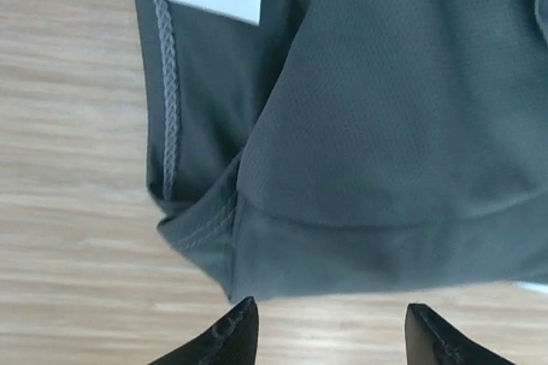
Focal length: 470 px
Operator: Does dragging the grey cloth at (420, 124) leftward take it away from the middle of the image?
Robot: no
Operator: Is the claim 'the grey cloth at (420, 124) is not on the right side of the photo' correct?
Robot: no
